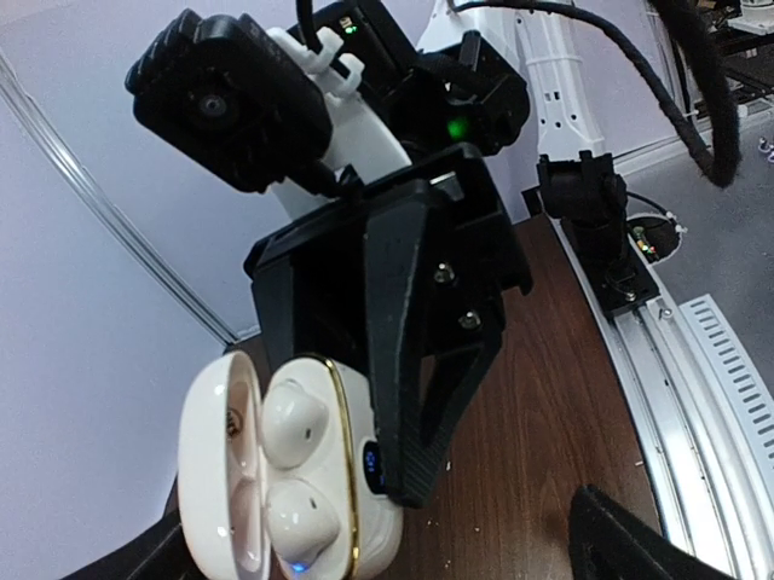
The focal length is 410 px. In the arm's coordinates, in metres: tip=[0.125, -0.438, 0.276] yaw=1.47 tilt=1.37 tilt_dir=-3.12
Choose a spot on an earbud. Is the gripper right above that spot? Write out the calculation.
Earbud: at (294, 419)
Going straight down, the gripper lands at: (401, 513)
Error right in the picture ≈ 0.001 m
Error up in the picture ≈ 0.003 m
Picture right, in the arm's axes = (cos(yaw), sin(yaw)) = (cos(1.47), sin(1.47)) = (0.101, 0.995)
Picture up, in the arm's axes = (-sin(yaw), cos(yaw)) = (-0.995, 0.101)
Move = error right × picture right + error up × picture up = 0.001 × (0.101, 0.995) + 0.003 × (-0.995, 0.101) = (-0.003, 0.001) m
Target = tip + move = (0.125, -0.438) + (-0.003, 0.001) = (0.122, -0.437) m
Distance to move = √((-0.003)² + 0.001²) = 0.003 m
Lined up (within 0.02 m)? 0.003 < 0.02, so yes
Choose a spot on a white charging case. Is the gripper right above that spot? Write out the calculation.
White charging case: at (226, 476)
Going straight down, the gripper lands at: (401, 513)
Error right in the picture ≈ -0.011 m
Error up in the picture ≈ -0.009 m, ignoring height (the point only appears above the landing spot because of the viewpoint)
Picture right, in the arm's axes = (cos(yaw), sin(yaw)) = (cos(1.47), sin(1.47)) = (0.101, 0.995)
Picture up, in the arm's axes = (-sin(yaw), cos(yaw)) = (-0.995, 0.101)
Move = error right × picture right + error up × picture up = -0.011 × (0.101, 0.995) + (-0.009) × (-0.995, 0.101) = (0.008, -0.012) m
Target = tip + move = (0.125, -0.438) + (0.008, -0.012) = (0.133, -0.450) m
Distance to move = √(0.008² + (-0.012)²) = 0.014 m
Lined up (within 0.02 m)? 0.014 < 0.02, so yes
